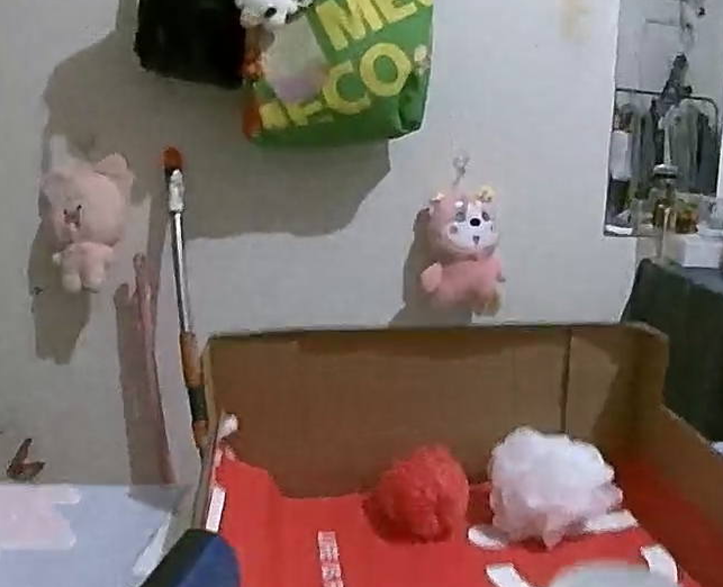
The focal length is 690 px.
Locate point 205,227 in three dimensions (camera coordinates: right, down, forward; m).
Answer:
(-0.318, -0.132, 1.366)

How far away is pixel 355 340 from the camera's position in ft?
1.703

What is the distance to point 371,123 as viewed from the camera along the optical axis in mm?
1189

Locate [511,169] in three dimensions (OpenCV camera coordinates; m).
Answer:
(0.306, -0.262, 1.402)

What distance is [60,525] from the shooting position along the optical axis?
488 millimetres

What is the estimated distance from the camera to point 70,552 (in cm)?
45.3

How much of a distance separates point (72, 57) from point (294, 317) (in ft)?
2.348

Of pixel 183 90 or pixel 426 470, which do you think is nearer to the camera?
pixel 426 470

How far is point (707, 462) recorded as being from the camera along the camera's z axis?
1.439 feet

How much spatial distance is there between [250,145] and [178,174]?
0.503 ft

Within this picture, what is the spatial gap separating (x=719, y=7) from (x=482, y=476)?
1.354 meters

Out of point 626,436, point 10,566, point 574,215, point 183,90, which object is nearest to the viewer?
point 10,566

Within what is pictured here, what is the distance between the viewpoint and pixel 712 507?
0.430 meters

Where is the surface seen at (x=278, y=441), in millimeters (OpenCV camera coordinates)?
(-67, 113, 529)

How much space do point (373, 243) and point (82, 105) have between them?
0.674 m

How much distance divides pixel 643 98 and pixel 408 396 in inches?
45.54

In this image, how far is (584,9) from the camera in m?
1.335

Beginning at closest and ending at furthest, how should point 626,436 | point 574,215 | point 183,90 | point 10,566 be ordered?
point 10,566 < point 626,436 < point 183,90 < point 574,215

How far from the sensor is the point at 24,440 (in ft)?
4.643

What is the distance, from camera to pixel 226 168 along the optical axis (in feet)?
4.406

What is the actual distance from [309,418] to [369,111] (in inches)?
29.88

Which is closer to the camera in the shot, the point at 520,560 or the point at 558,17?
the point at 520,560

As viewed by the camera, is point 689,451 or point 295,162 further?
point 295,162
